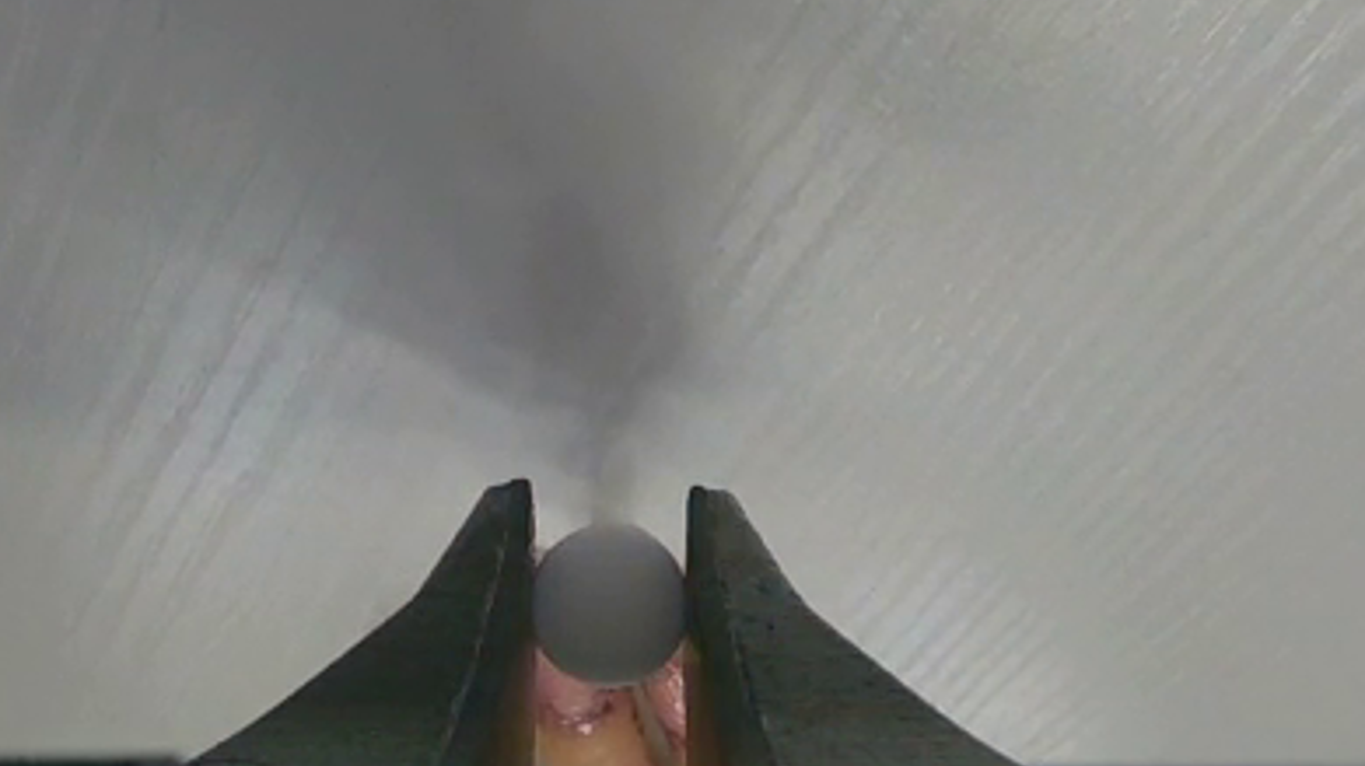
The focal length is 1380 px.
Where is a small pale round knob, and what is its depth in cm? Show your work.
Position in the image: (610, 582)
Edge pixels: (609, 526), (609, 683)
Apparent size = 683 - 526 = 157 px
Real size ≈ 1.5 cm
Distance from the camera = focal length · real size / apparent size = 1380 · 1.5 / 157 = 13.2 cm
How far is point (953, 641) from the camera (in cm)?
18.6
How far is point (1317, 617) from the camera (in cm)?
18.7
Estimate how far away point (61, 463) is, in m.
0.156
